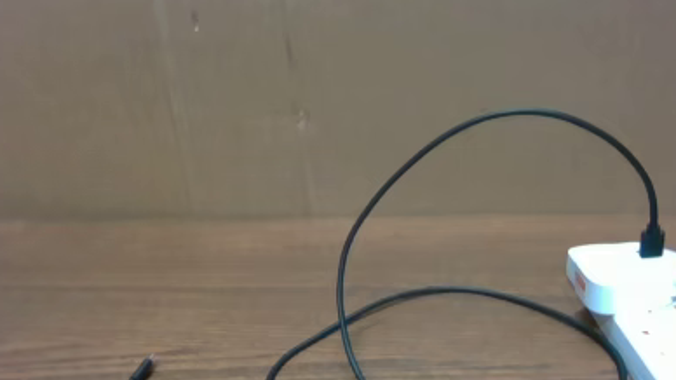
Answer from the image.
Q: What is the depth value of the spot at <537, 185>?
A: 601 mm
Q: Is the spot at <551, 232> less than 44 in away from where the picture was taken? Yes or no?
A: yes
